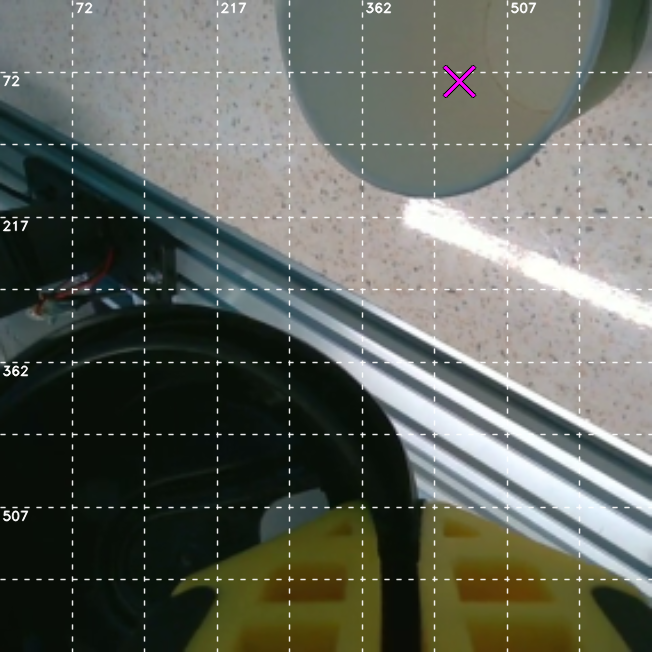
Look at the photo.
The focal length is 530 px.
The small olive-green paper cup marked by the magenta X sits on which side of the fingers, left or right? Right
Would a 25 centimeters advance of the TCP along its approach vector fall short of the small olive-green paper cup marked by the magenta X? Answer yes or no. No
